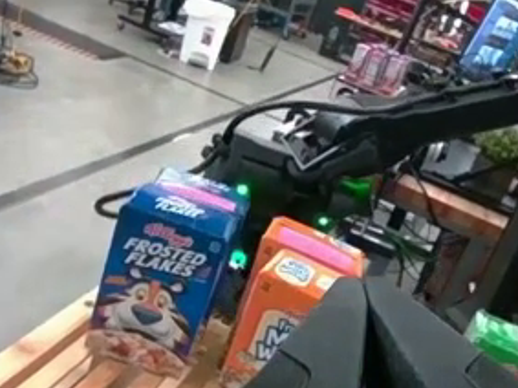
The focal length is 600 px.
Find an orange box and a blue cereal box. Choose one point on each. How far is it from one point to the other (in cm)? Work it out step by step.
Orange box: at (291, 282), depth ≈ 36.5 cm
Blue cereal box: at (182, 216), depth ≈ 38.9 cm
Difference in the image plane ≈ 8.3 cm
Depth difference = 38.9 - 36.5 = 2.4 cm
Total distance = sqrt(difference in the image plane^2 + depth difference^2) = sqrt(8.3^2 + 2.4^2) = 8.6 cm
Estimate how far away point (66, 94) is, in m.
4.00
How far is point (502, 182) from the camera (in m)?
1.82
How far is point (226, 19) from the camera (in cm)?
542.6
